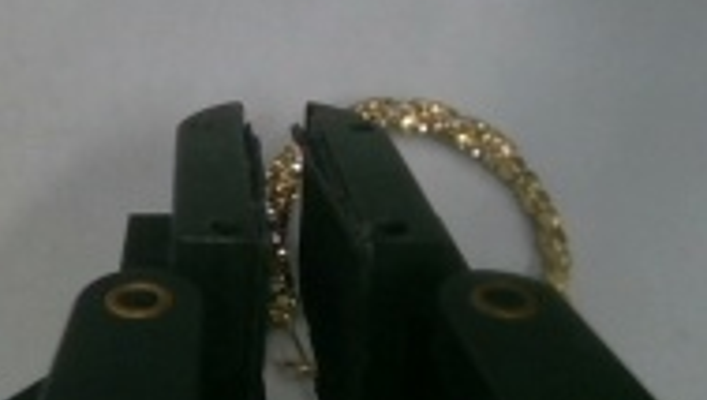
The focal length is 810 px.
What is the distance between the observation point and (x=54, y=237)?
0.106 meters

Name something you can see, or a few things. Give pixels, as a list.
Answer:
- gold bracelet (503,173)

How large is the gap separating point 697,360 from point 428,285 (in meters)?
0.061

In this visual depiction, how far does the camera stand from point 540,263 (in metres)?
0.122

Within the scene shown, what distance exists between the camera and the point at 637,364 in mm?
120

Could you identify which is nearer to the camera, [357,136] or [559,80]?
[357,136]

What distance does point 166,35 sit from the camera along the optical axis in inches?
4.74

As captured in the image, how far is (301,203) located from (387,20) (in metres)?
0.048

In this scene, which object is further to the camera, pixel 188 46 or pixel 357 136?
pixel 188 46

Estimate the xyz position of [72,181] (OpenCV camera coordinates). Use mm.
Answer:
(-39, -2, 109)

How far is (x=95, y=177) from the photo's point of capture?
0.110 meters

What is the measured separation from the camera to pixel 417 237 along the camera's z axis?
7.6 cm

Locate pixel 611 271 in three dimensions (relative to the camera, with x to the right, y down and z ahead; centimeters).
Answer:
(3.5, 1.0, 12.4)

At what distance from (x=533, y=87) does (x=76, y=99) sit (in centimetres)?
7.0

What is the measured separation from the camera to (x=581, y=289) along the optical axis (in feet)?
0.400

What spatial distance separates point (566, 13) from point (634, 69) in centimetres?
1.3

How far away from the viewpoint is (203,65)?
120mm
